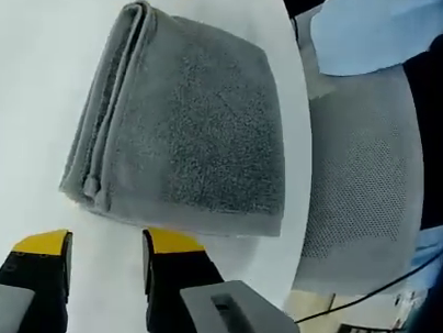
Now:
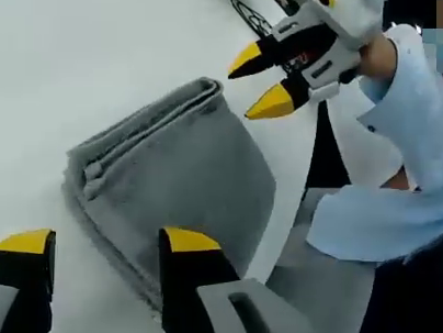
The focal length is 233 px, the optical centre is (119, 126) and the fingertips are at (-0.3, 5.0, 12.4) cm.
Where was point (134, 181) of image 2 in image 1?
[130, 162]
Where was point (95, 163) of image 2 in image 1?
[88, 179]
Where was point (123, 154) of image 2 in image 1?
[104, 150]
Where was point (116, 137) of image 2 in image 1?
[88, 139]
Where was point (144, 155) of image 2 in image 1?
[122, 134]
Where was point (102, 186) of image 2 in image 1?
[107, 192]
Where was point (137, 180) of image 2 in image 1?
[132, 159]
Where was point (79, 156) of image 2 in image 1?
[72, 185]
